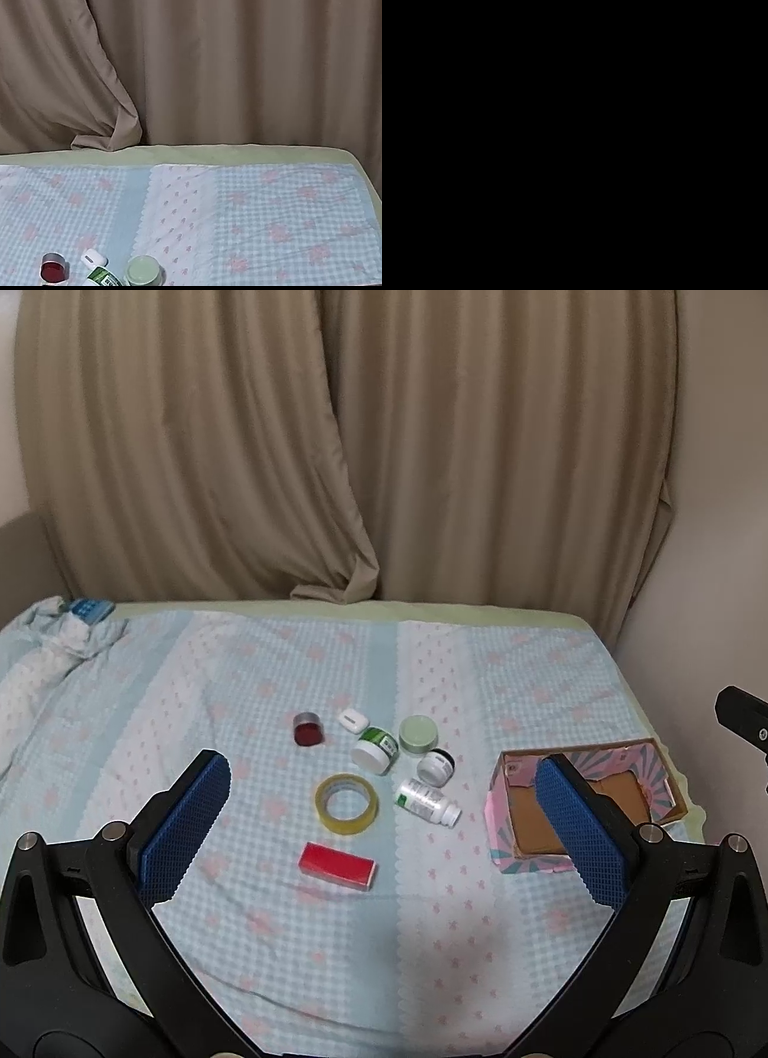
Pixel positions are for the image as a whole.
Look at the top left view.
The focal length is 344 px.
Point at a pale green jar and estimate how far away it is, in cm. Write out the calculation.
Pixel: (144, 272)
Opposite edges: (124, 279), (162, 267)
Size in the image = √((162 - 124)² + (279 - 267)²) = 40 px
True size ≈ 7.4 cm
Depth = focal length · true size / size in the image = 344 · 7.4 / 40 = 63.6 cm
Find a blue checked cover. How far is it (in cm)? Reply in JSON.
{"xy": [266, 218], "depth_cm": 75.0}
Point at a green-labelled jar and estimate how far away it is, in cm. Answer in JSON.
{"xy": [102, 285], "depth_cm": 57.5}
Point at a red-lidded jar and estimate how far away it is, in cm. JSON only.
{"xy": [53, 267], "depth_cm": 62.4}
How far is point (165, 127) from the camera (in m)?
1.026
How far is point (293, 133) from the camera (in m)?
1.048
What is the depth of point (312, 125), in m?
1.039
